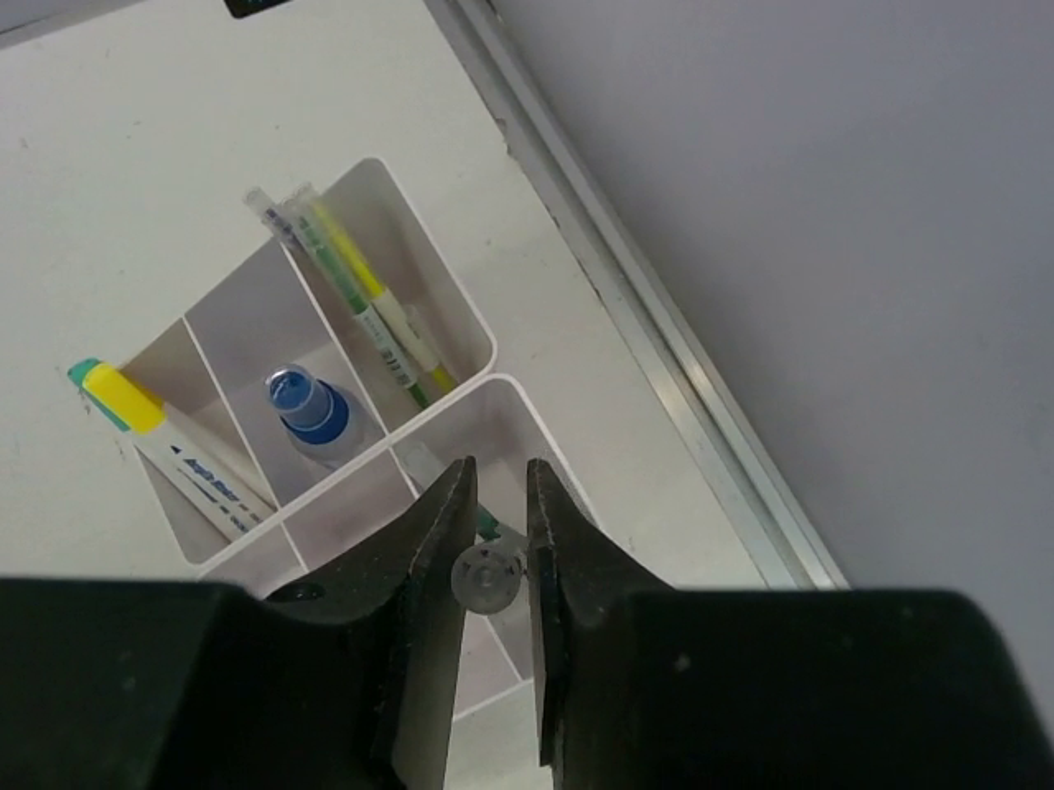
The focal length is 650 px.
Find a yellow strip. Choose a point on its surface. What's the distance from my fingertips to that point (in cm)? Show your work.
Where the fingertips would meet: at (500, 476), depth: about 14.9 cm
Yellow strip: at (129, 402), depth: about 24.9 cm
Forward = object depth - fingertip depth = 24.9 - 14.9 = 10.0 cm
Right of the fingertips: about -14.9 cm
Down from the fingertips: about -1.7 cm
Straight-line distance = sqrt(forward^2 + right^2 + down^2) = sqrt(10.0^2 + (-14.9)^2 + (-1.7)^2) = 18.0 cm
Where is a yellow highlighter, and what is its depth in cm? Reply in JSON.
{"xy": [382, 297], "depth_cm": 27.1}
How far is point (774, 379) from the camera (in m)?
0.357
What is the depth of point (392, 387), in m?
0.274
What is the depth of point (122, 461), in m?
0.335
